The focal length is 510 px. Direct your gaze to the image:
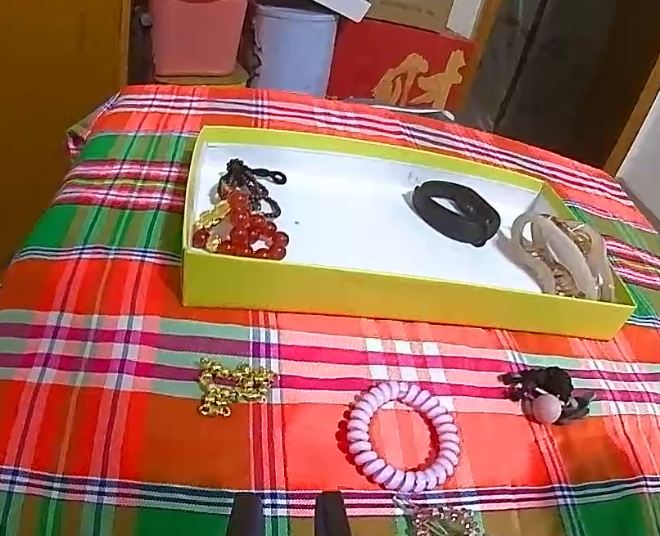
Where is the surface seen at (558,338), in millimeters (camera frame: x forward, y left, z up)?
(295, -146, -39)

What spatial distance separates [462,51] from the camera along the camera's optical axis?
126.7cm

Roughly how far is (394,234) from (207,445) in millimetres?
195

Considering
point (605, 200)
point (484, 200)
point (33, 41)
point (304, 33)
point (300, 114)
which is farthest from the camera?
point (304, 33)

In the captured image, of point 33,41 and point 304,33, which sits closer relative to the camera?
point 33,41

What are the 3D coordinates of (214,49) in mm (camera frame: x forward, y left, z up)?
(953, 224, 461)

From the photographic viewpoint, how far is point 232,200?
0.267 meters

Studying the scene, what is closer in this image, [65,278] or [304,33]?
[65,278]

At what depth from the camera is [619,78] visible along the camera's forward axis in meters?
1.768

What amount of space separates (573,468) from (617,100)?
82.64 inches

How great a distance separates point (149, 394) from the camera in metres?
0.199

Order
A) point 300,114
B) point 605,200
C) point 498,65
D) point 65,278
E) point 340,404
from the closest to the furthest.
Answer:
point 340,404 < point 65,278 < point 300,114 < point 605,200 < point 498,65

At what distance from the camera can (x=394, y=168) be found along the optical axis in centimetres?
37.8

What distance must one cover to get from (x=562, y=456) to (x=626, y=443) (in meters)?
0.054

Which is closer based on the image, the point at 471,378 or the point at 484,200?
the point at 471,378

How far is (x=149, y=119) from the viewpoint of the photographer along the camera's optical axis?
1.326 feet

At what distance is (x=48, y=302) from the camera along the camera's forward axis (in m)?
0.224

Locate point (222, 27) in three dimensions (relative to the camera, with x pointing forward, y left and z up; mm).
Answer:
(922, 202, 498)

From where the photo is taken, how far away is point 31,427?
17.1 centimetres

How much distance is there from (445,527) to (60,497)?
0.153 meters

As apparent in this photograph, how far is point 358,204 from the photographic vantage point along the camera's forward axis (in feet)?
1.150

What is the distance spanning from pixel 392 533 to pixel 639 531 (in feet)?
0.462

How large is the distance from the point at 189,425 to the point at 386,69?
121.1cm
